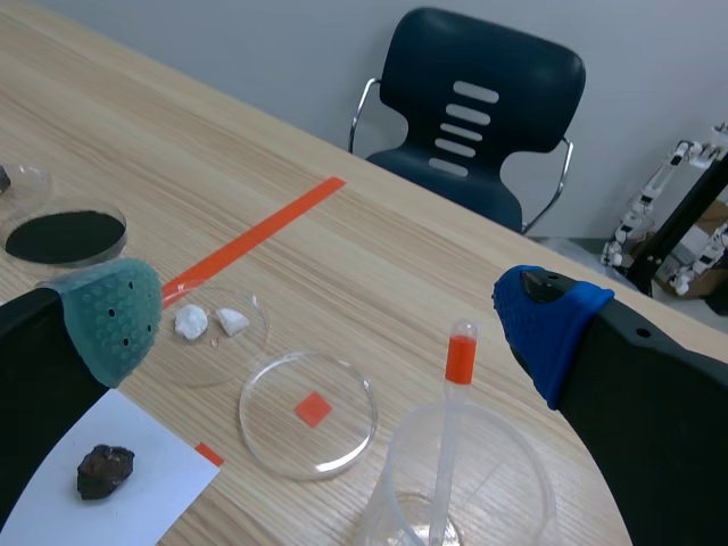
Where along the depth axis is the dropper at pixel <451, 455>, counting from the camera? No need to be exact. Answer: Approx. 0.22 m.
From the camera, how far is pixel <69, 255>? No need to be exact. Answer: Approx. 0.35 m.
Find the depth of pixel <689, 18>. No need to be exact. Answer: Approx. 1.16 m.
